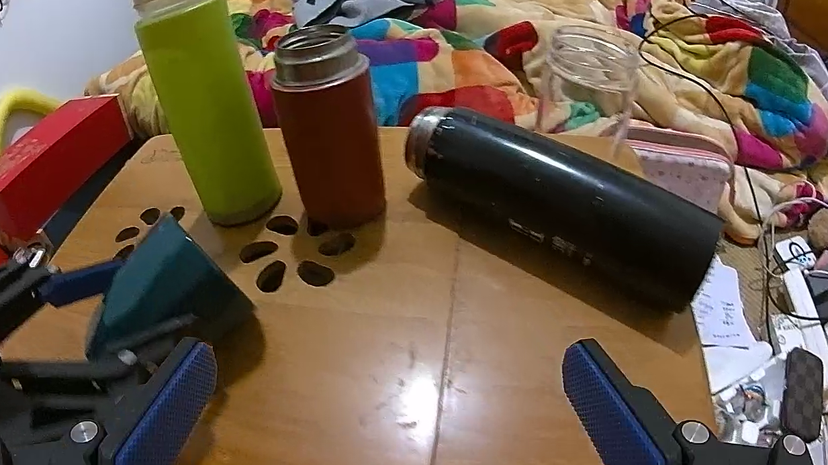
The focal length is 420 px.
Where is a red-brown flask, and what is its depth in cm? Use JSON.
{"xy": [322, 86], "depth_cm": 20.5}
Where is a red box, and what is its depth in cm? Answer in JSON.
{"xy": [50, 162], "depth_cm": 44.1}
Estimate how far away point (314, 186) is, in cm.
25.8
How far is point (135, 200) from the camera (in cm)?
33.4
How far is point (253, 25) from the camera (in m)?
0.88
